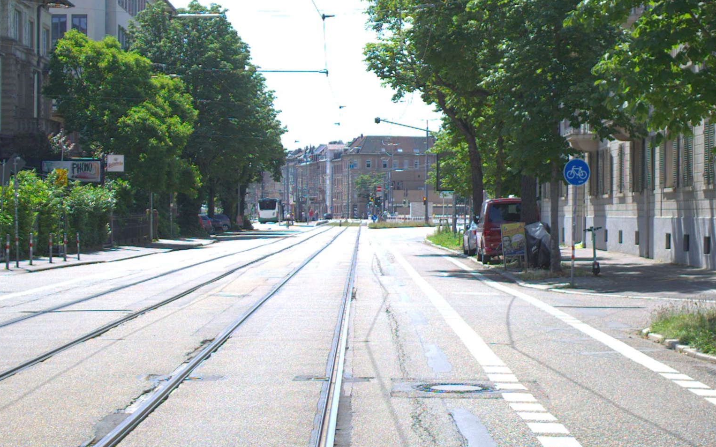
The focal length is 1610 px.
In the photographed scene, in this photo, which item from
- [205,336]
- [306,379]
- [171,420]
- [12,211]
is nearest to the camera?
[171,420]

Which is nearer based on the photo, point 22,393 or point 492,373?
point 22,393

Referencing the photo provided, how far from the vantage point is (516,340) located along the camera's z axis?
63.3ft

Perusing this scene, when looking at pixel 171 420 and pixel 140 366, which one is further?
pixel 140 366

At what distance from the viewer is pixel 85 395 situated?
13.5m

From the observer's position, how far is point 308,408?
12730mm

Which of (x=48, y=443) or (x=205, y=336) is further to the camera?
(x=205, y=336)

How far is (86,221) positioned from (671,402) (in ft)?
167

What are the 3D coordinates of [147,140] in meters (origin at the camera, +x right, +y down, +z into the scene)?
(-10.05, -3.94, 77.07)

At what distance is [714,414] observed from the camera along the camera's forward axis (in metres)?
12.8

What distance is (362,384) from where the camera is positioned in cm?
1464

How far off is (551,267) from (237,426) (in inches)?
1092

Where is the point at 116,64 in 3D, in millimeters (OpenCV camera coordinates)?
(-11808, -7745, 78930)

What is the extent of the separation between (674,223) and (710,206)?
4.85 m

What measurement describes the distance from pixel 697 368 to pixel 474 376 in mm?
2778

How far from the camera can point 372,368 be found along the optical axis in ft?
52.4

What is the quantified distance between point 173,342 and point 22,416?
6444 millimetres

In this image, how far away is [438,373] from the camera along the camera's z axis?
50.6ft

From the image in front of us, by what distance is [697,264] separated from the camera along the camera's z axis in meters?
42.0

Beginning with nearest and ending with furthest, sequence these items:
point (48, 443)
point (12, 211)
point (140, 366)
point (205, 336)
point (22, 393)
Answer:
point (48, 443) → point (22, 393) → point (140, 366) → point (205, 336) → point (12, 211)

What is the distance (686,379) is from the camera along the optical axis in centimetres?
1539

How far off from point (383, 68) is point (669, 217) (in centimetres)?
1794

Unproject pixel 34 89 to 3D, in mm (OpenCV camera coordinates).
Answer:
(-16096, -6621, 80112)
